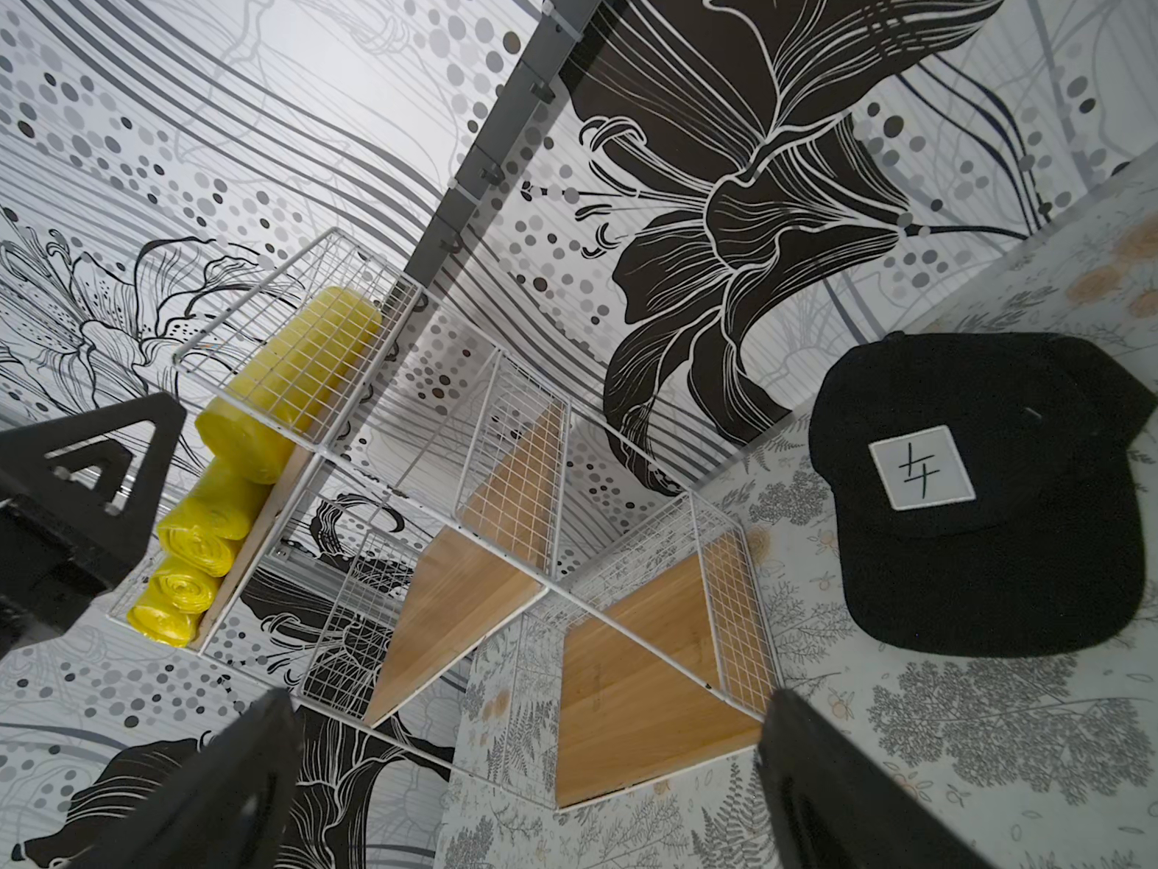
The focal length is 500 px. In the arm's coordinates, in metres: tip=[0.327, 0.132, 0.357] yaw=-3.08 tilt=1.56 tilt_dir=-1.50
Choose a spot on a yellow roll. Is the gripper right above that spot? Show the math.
Yellow roll: pixel (185, 585)
Spot straight below the gripper: below the picture
Error right in the picture ≈ -0.294 m
Error up in the picture ≈ 0.217 m
Picture right, in the arm's axes = (cos(yaw), sin(yaw)) = (cos(-3.08), sin(-3.08)) = (-0.998, -0.062)
Picture up, in the arm's axes = (-sin(yaw), cos(yaw)) = (0.062, -0.998)
Move = error right × picture right + error up × picture up = -0.294 × (-0.998, -0.062) + 0.217 × (0.062, -0.998) = (0.307, -0.198) m
New position = tip + move = (0.327, 0.132) + (0.307, -0.198) = (0.634, -0.066) m
Length of the move = √(0.307² + (-0.198)²) = 0.365 m
Lined up (within 0.02 m)? 0.365 ≥ 0.02, so no
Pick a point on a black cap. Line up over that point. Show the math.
Black cap: pixel (970, 434)
Spot straight below the gripper: below the picture
Error right in the picture ≈ 0.116 m
Error up in the picture ≈ 0.223 m
Picture right, in the arm's axes = (cos(yaw), sin(yaw)) = (cos(-3.08), sin(-3.08)) = (-0.998, -0.062)
Picture up, in the arm's axes = (-sin(yaw), cos(yaw)) = (0.062, -0.998)
Move = error right × picture right + error up × picture up = 0.116 × (-0.998, -0.062) + 0.223 × (0.062, -0.998) = (-0.102, -0.230) m
New position = tip + move = (0.327, 0.132) + (-0.102, -0.230) = (0.225, -0.098) m
Length of the move = √((-0.102)² + (-0.230)²) = 0.252 m
Lined up to begin with (within 0.02 m)? 0.252 ≥ 0.02, so no
